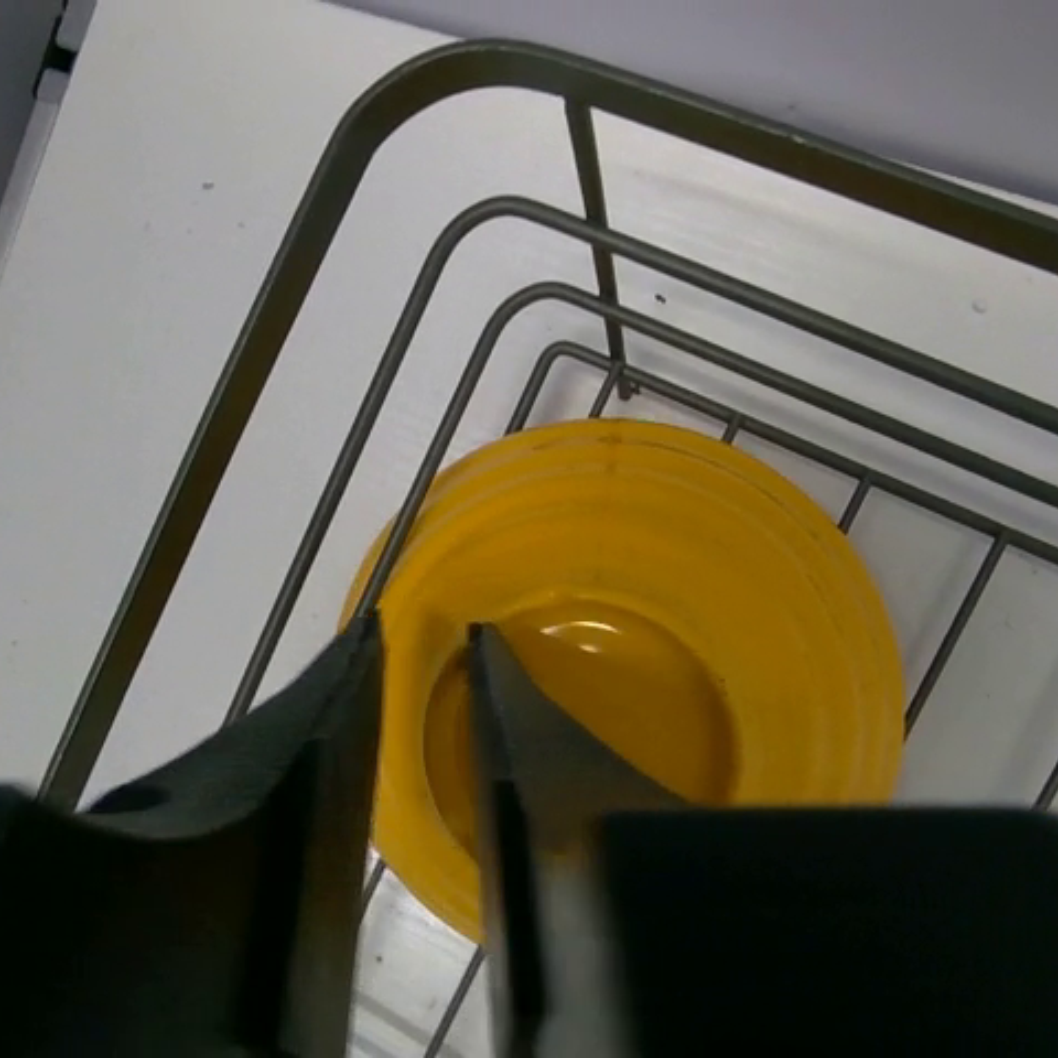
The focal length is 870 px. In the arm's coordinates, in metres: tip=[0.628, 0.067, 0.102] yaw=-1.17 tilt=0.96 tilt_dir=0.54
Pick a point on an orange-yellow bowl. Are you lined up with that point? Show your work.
Orange-yellow bowl: at (677, 596)
Going straight down, the gripper lands at: (451, 631)
Offset right in the picture ≈ 0.043 m
Offset up in the picture ≈ 0.008 m
Picture right, in the arm's axes = (cos(yaw), sin(yaw)) = (cos(-1.17), sin(-1.17)) = (0.390, -0.921)
Picture up, in the arm's axes = (-sin(yaw), cos(yaw)) = (0.921, 0.390)
Move = offset right * picture right + offset up * picture up = 0.043 * (0.390, -0.921) + 0.008 * (0.921, 0.390) = (0.024, -0.036) m
Goal = tip + move = (0.628, 0.067) + (0.024, -0.036) = (0.652, 0.031) m
Distance to move = sqrt(0.024^2 + (-0.036)^2) = 0.043 m
Lined up (within 0.02 m)? 0.043 >= 0.02, so no
